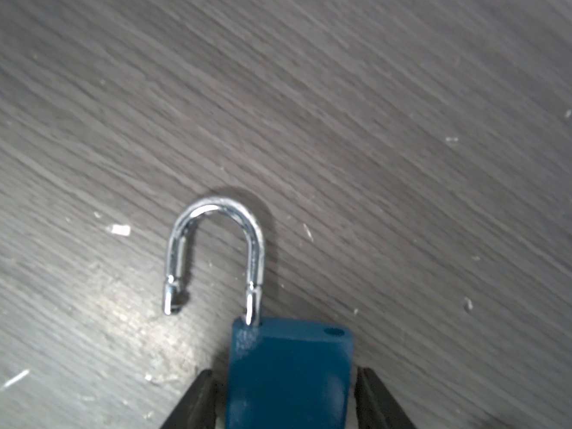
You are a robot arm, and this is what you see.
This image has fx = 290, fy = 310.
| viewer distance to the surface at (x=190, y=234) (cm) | 10 |
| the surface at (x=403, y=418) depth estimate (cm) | 7 |
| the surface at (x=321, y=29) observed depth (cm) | 10 |
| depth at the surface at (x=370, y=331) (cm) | 10 |
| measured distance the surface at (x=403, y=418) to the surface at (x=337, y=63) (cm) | 10 |
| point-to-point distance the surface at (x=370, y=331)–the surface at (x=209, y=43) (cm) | 10 |
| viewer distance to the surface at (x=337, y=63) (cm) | 10 |
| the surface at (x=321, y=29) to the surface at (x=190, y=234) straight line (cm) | 8 |
